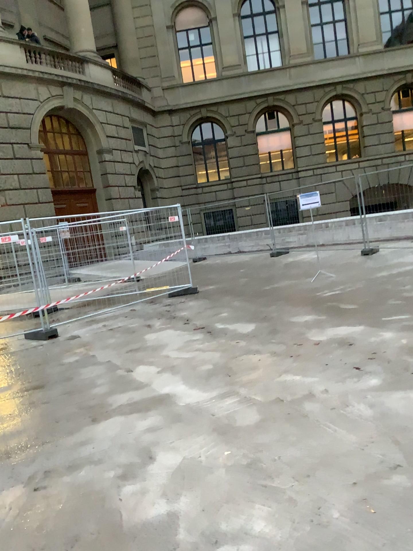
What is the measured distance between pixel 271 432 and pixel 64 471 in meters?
1.35

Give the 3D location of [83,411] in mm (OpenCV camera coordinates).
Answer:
(-1036, 1206, 3889)

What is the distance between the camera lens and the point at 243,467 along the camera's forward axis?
2.63 meters

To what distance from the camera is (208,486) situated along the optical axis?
248 cm

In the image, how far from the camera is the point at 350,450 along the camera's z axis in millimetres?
2625

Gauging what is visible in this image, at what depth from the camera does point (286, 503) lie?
87.6 inches

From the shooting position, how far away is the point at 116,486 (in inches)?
103

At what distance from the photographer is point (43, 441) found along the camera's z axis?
3.42m

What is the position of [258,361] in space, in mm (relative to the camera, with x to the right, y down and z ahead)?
(522, 913, 4527)

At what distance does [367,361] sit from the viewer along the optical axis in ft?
13.1

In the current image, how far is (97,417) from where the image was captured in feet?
12.1

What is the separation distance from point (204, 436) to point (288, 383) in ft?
3.41

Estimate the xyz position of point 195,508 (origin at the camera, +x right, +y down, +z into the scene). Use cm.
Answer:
(-5, 120, 231)

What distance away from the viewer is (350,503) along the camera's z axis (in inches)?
84.5
